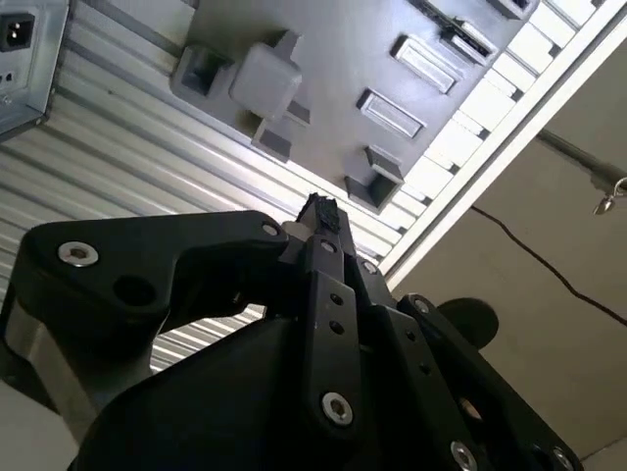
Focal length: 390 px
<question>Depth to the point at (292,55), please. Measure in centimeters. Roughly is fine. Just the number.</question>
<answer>30</answer>
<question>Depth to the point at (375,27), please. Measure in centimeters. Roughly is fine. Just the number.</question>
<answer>29</answer>
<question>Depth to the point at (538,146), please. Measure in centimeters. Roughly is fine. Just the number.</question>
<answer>119</answer>
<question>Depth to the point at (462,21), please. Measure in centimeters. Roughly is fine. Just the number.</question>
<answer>28</answer>
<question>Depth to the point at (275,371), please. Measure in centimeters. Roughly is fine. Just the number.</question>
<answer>7</answer>
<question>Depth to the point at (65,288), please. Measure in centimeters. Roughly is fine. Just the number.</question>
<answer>6</answer>
